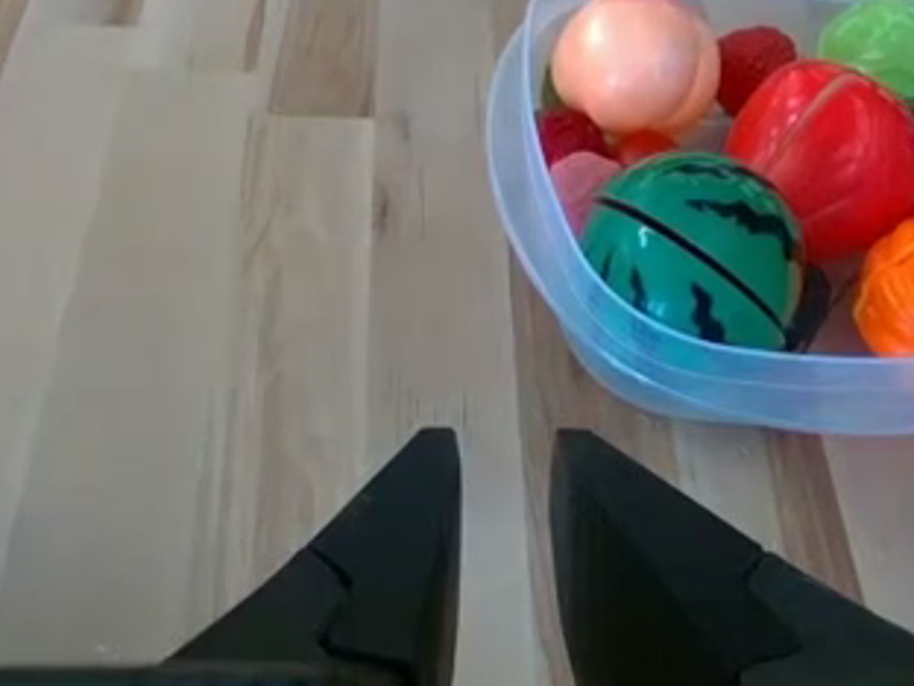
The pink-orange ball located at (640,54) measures 4.9cm across.
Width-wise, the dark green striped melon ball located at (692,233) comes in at 5.7cm.
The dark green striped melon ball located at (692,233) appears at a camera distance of 24.0cm.
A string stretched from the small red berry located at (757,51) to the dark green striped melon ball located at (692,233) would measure 10.8cm.
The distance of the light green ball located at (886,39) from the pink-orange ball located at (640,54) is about 7.8cm.
